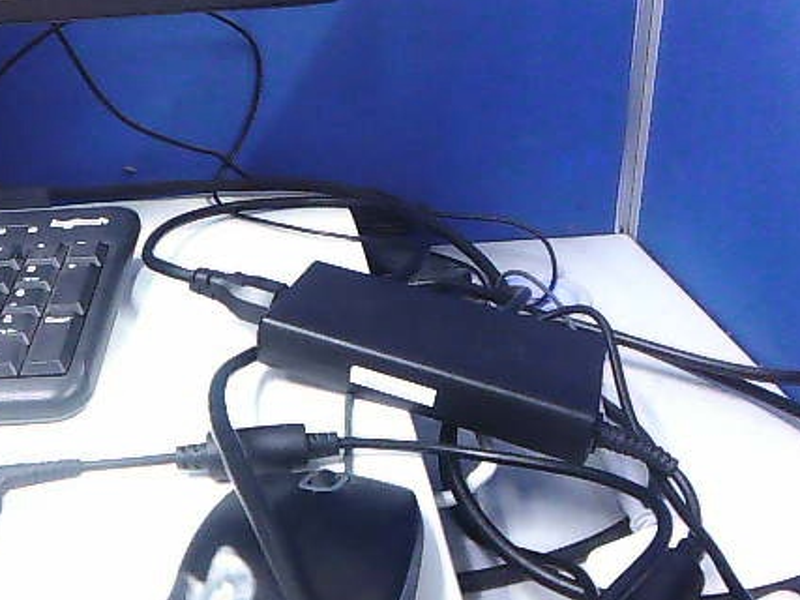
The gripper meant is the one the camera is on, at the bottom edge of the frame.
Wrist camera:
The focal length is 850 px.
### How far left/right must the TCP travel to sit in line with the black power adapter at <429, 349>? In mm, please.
Maybe 61 millimetres right.

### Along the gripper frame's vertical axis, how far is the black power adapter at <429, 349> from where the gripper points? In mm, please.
Shift 120 millimetres down.

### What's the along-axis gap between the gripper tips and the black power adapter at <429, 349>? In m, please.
Roughly 0.197 metres ahead of the tips.

